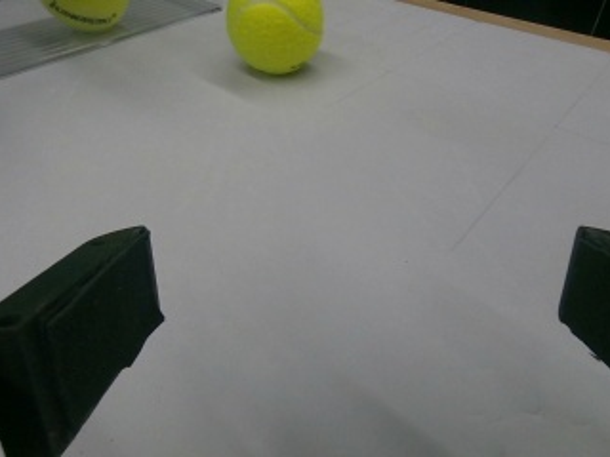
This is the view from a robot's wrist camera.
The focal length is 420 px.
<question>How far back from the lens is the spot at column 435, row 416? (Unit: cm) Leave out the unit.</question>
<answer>12.4</answer>
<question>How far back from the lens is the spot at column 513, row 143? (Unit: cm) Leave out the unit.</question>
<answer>23.1</answer>
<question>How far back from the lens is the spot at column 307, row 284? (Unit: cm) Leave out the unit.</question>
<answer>16.2</answer>
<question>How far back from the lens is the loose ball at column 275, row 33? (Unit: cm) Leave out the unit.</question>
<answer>26.0</answer>
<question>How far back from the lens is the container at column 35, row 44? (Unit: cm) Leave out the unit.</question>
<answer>34.0</answer>
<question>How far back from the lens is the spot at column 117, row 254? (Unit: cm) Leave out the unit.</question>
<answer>7.7</answer>
